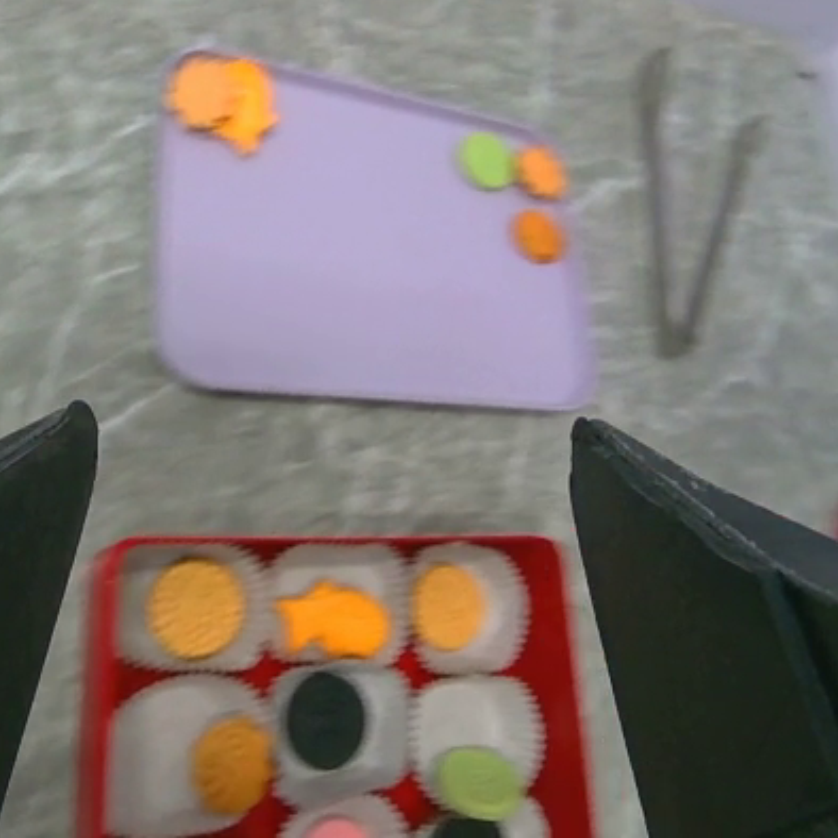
[INFO] finger-to-green cookie seen at (481,785) gap: 15 inches
[INFO] sideways alignment to the orange cookie seen at (198,602): 3 inches left
[INFO] fingertips → the lilac tray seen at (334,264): 15 inches
[INFO] remaining end effector advance to the orange cookie seen at (198,602): 3 inches
[INFO] the black cookie seen at (326,711) L/R of the gripper: Left
